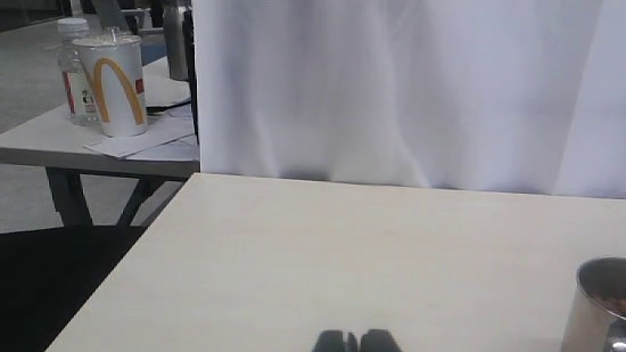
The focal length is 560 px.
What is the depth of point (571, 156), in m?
0.666
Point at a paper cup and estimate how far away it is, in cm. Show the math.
Pixel: (115, 82)
Edges: (105, 32), (126, 136)
Apparent size = √((126 − 105)² + (136 − 32)²) = 106 px
Real size ≈ 15.2 cm
Depth = focal length × real size / apparent size = 560 × 15.2 / 106 = 80.3 cm
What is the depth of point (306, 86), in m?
0.640
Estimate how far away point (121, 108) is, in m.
0.830
